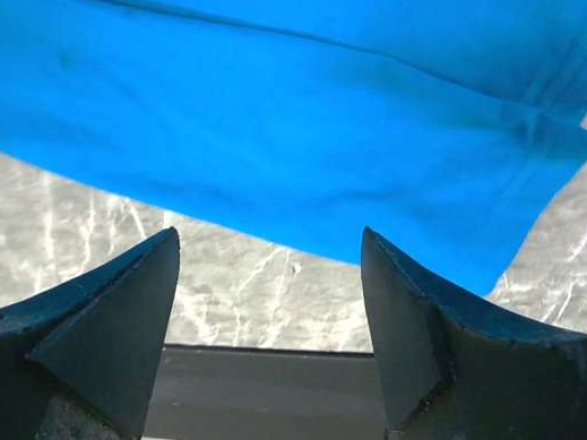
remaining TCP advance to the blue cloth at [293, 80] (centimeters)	8.8
